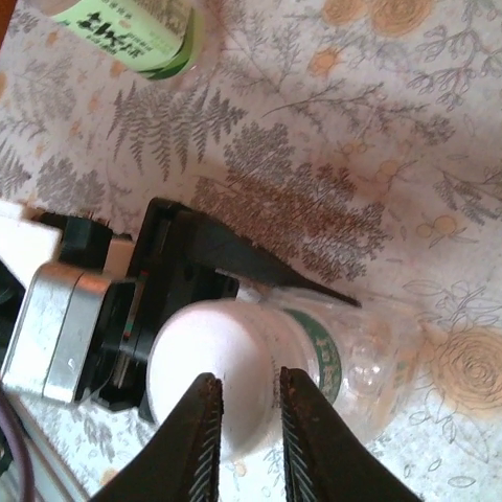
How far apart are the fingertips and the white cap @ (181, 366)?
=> roughly 20 mm
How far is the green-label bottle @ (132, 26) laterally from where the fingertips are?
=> left: 74 mm
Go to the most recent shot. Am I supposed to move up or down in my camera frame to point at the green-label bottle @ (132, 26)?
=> up
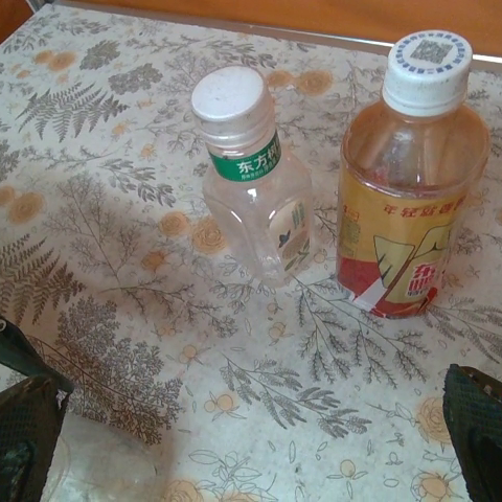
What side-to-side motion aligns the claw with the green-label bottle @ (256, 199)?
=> right: 5 mm
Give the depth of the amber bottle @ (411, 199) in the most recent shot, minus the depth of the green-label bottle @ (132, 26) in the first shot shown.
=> -84 mm
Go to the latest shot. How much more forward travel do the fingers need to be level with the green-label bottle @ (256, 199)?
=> roughly 153 mm
